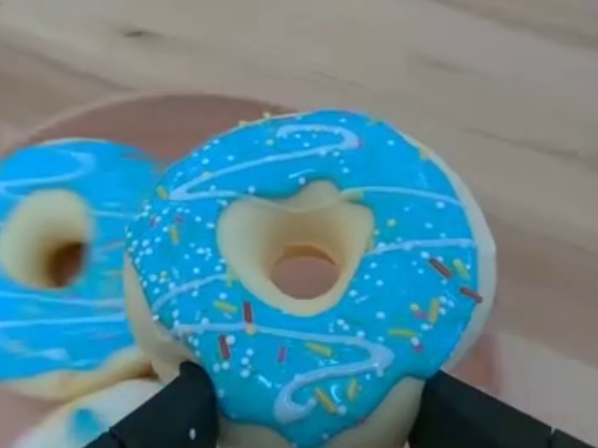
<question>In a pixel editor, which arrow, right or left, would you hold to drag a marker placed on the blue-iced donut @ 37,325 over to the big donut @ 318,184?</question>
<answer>right</answer>
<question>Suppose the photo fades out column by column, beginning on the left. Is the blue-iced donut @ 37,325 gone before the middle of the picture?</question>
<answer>yes</answer>
